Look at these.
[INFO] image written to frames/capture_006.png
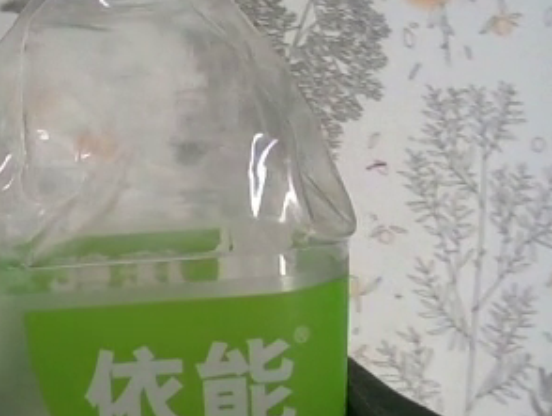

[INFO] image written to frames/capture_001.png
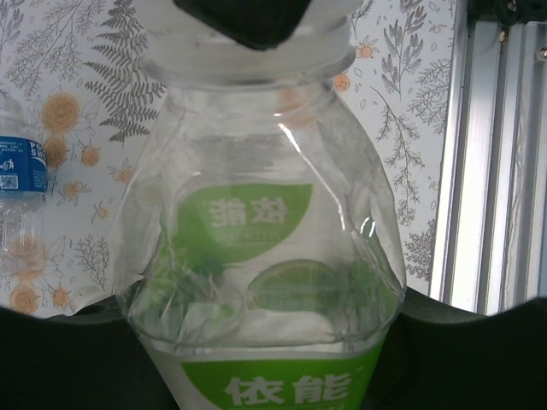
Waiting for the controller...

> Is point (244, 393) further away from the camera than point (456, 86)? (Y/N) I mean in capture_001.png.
N
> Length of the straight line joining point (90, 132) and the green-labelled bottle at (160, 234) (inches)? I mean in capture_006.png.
0.6
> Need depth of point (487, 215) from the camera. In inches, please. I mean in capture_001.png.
11.5
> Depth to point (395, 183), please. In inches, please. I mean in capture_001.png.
11.8
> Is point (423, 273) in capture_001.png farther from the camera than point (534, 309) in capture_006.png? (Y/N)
N
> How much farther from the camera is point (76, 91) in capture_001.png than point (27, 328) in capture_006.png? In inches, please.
9.8
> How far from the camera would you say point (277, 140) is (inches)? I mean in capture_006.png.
4.0
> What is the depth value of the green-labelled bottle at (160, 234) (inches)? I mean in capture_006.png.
3.5
